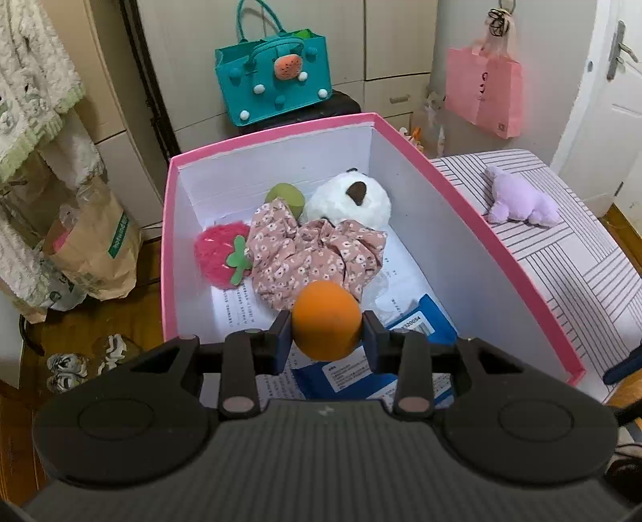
**Question:** i need the depth for the pink box at <474, 222>
**Answer:** Around 7.4 inches.

**Question:** What is the depth value of the spot at <484, 34>?
**Answer:** Around 27.7 inches.

**Question:** How much distance separates the camera from the orange ball at <326, 320>?
**Answer:** Around 5.5 inches.

**Question:** The floral cloth at <311, 253> nearer to the lens than the spot at <515, 391>? (Y/N)
**Answer:** N.

